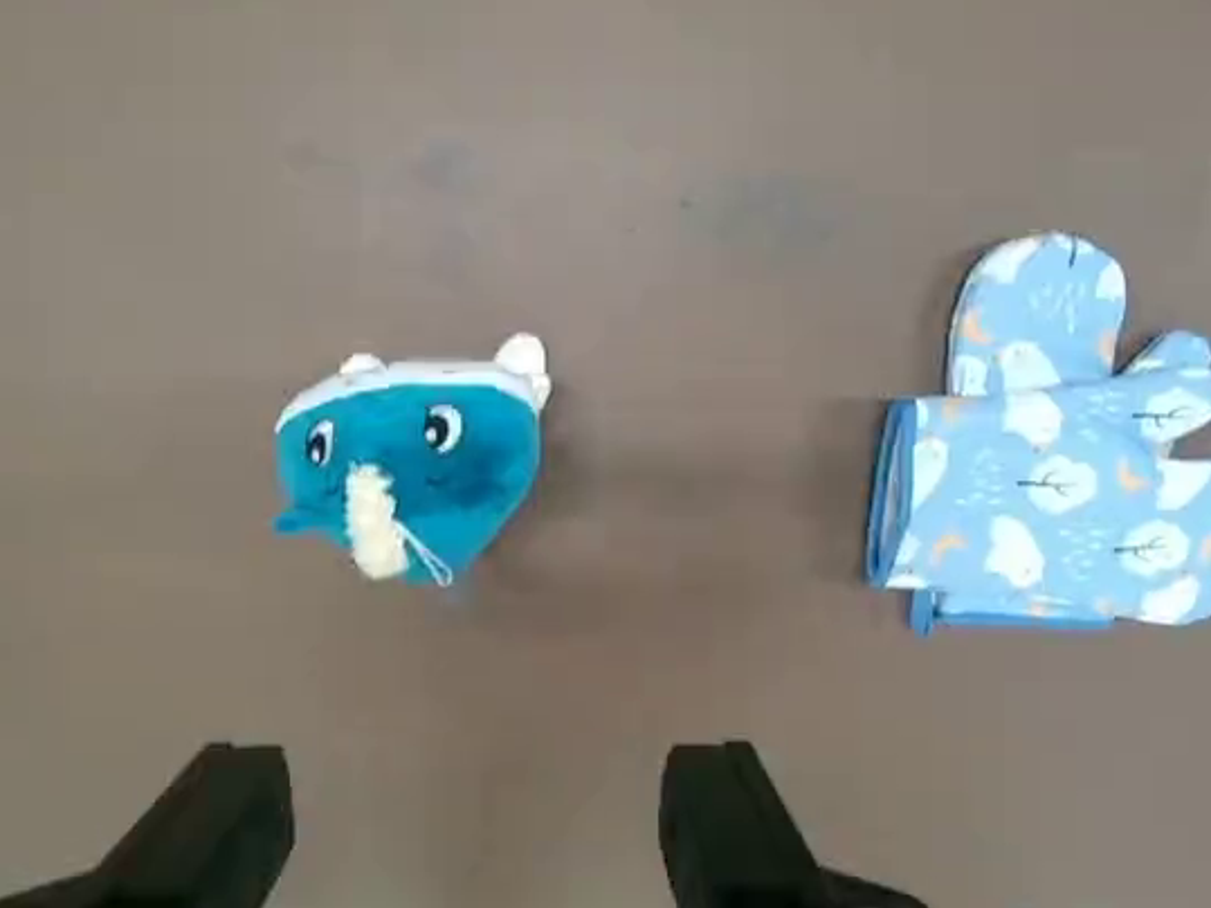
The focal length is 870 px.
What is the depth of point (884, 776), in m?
0.648
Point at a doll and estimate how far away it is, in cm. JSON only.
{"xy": [410, 461], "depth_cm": 40.9}
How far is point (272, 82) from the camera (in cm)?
54.2
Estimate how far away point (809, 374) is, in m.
0.580
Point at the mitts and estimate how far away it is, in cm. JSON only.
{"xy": [1061, 470], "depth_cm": 55.8}
